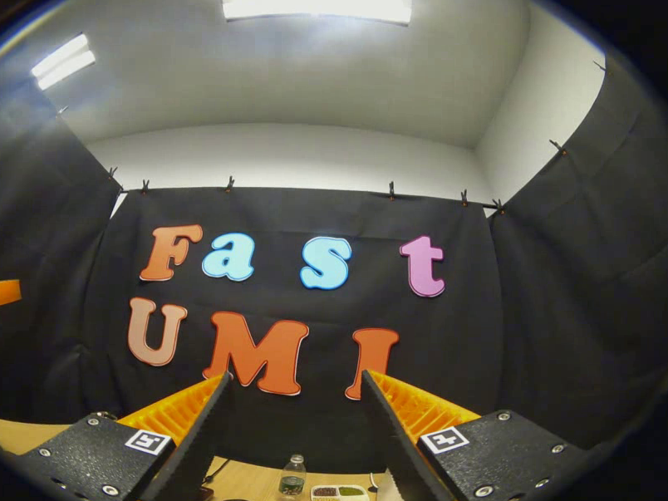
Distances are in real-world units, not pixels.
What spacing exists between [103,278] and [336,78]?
2353 mm

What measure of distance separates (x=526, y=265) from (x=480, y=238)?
0.249 m

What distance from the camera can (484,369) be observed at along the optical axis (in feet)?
2.471

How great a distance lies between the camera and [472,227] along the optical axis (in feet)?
3.410

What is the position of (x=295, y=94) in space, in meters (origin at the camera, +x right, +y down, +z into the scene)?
(-0.305, -1.649, 2.090)

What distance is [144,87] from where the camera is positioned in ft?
5.332

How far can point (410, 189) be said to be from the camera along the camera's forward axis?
2.113 meters

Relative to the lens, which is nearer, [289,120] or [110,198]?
[110,198]

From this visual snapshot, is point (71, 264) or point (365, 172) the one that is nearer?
point (71, 264)

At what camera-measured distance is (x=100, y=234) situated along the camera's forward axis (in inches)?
35.34

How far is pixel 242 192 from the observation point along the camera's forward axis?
3.750 feet

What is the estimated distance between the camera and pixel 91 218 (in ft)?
2.828

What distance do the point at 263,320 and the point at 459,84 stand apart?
2483 mm

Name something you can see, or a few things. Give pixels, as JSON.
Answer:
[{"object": "small bottle", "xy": [292, 478]}, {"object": "divided tray", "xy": [340, 495]}, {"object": "table", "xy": [12, 434]}]

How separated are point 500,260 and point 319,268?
0.746m

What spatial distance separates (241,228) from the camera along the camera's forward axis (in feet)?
3.375

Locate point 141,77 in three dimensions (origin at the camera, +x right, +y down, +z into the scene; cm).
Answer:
(-171.3, -190.3, 148.8)

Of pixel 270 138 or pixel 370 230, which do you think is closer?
pixel 370 230
